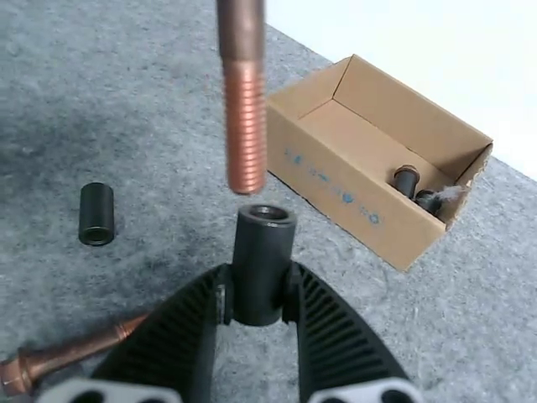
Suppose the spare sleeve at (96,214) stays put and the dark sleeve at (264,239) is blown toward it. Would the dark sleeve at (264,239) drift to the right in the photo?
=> no
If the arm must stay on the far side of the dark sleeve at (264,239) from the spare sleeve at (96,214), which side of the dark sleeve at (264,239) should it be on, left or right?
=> right
